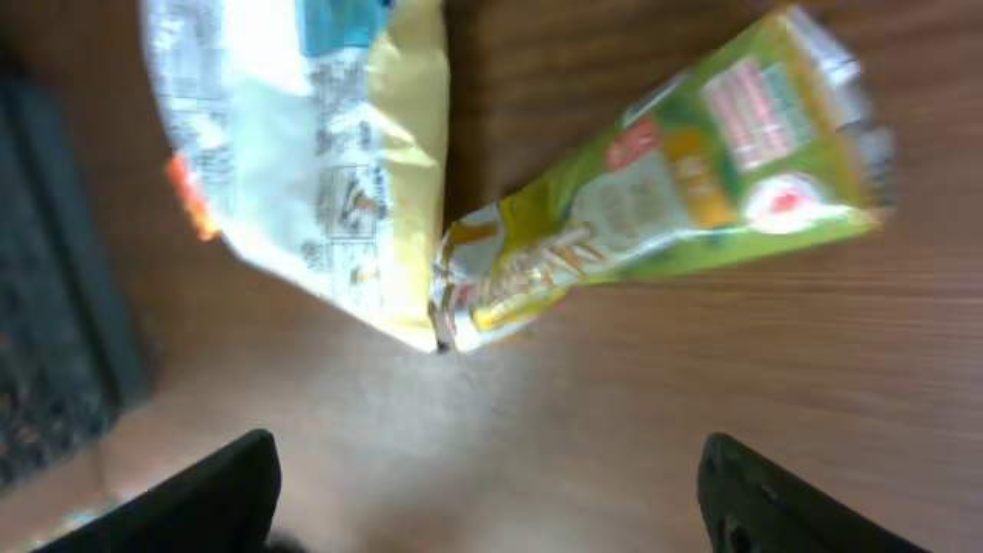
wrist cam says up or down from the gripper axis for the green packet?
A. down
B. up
B.
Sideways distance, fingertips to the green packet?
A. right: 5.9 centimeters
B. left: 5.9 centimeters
A.
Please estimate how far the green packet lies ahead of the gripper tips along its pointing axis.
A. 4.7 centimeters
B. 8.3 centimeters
A.
